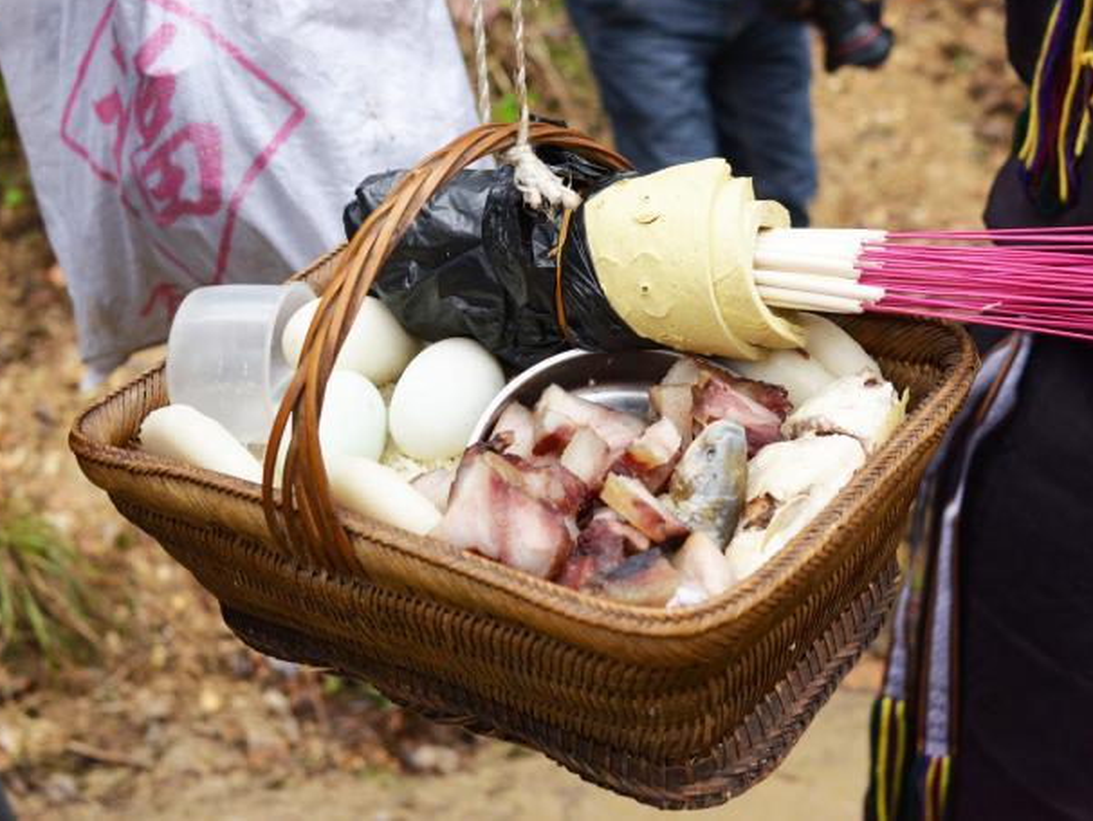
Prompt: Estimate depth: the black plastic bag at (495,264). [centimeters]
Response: The depth is 110.1 cm.

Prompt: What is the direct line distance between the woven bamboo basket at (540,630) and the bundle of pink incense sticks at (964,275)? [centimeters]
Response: Best guess: 25.5 cm.

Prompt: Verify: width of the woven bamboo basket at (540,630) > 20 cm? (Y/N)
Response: Y.

